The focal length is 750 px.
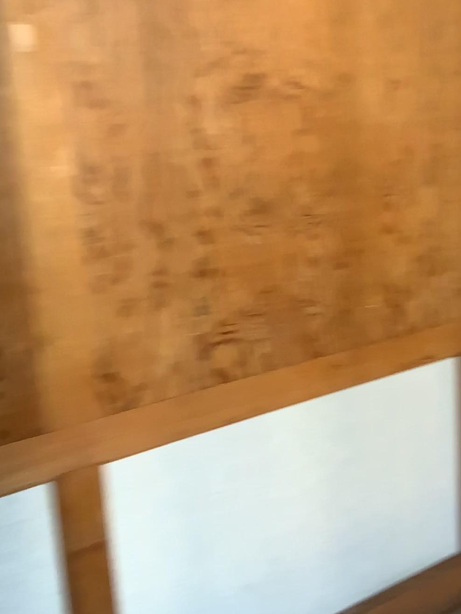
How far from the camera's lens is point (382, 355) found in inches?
81.9

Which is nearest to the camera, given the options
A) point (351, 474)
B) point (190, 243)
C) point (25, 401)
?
point (25, 401)

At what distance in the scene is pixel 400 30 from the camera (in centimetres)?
193

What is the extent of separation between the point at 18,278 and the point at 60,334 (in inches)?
5.9

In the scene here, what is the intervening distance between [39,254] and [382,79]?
1.01 metres

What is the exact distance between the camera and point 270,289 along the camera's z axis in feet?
6.01

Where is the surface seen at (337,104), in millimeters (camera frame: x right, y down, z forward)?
(268, -510, 1851)

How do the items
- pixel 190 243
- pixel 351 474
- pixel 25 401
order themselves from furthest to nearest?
pixel 351 474 > pixel 190 243 > pixel 25 401

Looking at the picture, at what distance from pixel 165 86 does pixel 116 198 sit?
267mm

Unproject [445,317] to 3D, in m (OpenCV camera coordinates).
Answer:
(0.63, 0.03, 2.19)

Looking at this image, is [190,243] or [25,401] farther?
[190,243]

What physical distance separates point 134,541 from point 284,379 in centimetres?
53

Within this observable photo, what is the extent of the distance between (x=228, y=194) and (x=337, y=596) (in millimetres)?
1210

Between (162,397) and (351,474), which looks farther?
(351,474)

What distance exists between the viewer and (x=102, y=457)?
1.66 meters

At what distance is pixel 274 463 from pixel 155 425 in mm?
397

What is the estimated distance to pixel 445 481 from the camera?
7.68 feet

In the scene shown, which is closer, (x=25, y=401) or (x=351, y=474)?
(x=25, y=401)

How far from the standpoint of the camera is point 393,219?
202cm

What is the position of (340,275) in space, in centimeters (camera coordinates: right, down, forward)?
(29, -8, 195)

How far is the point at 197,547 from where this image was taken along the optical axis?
1.87 meters

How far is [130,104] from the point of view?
5.11ft

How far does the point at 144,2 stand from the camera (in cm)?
154
